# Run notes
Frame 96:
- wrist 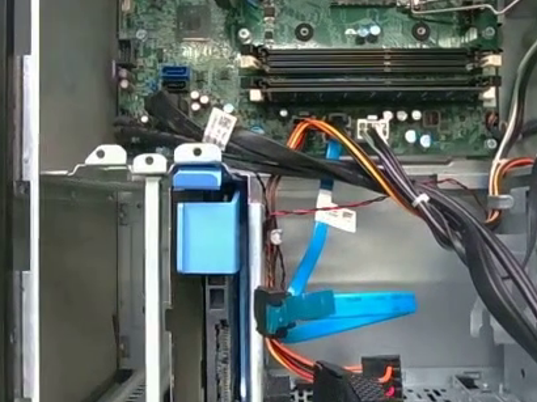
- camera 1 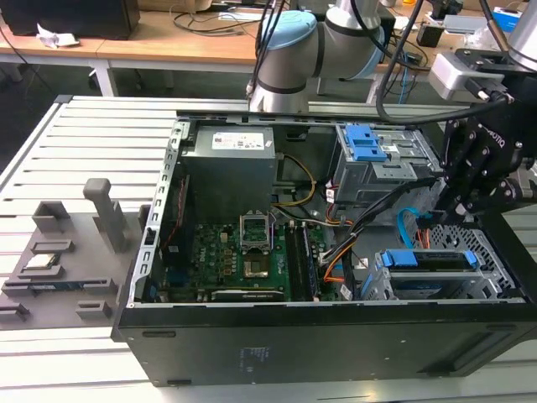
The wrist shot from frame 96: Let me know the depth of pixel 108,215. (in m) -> 0.335
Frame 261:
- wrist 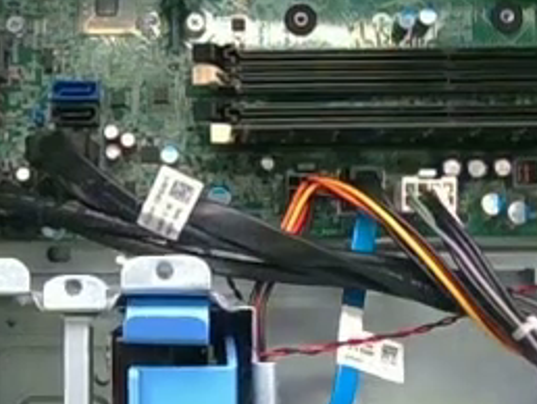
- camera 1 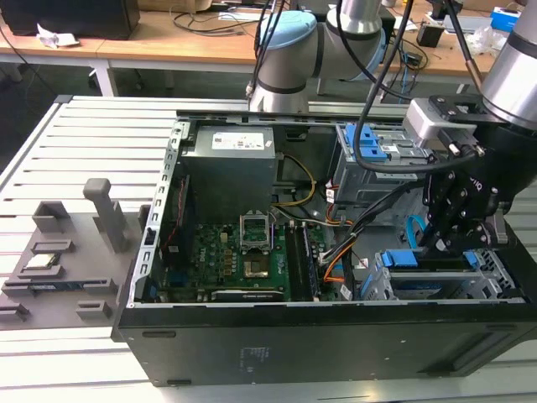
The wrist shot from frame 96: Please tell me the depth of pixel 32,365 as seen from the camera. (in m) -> 0.186
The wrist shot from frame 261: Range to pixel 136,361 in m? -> 0.161
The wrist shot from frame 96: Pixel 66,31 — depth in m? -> 0.261
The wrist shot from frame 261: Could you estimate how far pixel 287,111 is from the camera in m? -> 0.302
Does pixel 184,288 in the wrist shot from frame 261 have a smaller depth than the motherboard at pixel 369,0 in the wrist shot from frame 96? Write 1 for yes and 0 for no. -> 1
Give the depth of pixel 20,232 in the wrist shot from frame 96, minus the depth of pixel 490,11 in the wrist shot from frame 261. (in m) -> -0.135
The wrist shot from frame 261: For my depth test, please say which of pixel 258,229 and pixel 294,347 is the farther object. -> pixel 294,347
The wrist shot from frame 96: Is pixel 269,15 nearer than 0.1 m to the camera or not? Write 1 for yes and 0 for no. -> 0
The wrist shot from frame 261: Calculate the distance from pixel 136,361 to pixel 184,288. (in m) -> 0.018
